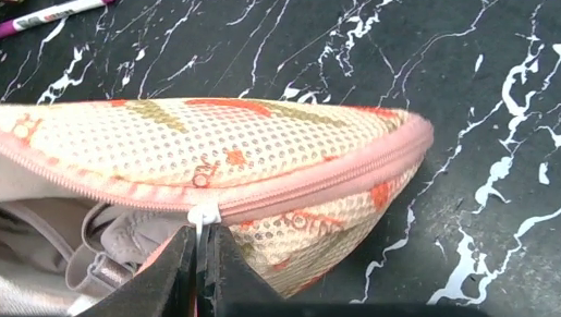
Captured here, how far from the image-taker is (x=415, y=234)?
0.27 metres

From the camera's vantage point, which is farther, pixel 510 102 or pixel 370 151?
pixel 510 102

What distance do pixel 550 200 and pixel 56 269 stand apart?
0.24m

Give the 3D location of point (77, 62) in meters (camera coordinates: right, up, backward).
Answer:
(-0.163, 0.078, -0.367)

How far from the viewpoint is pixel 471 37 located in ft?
0.92

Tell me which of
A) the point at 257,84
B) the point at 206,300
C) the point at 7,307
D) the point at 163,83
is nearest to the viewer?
the point at 206,300

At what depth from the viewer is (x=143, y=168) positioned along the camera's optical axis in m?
0.14

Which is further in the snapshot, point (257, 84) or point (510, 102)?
point (257, 84)

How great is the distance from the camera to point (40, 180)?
5.89 inches

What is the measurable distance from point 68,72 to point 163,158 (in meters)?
0.27

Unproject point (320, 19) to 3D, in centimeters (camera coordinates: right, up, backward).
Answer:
(2.5, 8.9, -31.2)

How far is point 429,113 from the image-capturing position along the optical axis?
279 mm

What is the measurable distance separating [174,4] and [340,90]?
5.73 inches

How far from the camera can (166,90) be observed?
0.34 metres

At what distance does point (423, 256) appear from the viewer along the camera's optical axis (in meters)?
0.26

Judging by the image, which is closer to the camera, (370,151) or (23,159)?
(23,159)

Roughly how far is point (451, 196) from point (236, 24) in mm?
179

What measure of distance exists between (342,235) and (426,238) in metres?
0.11

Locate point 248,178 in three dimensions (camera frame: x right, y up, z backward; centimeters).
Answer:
(-1.0, -0.6, -14.6)

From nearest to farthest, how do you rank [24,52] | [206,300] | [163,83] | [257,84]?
[206,300] → [257,84] → [163,83] → [24,52]

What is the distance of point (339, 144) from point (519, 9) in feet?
0.58

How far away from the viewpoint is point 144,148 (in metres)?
0.14

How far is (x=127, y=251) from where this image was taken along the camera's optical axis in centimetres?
15.3
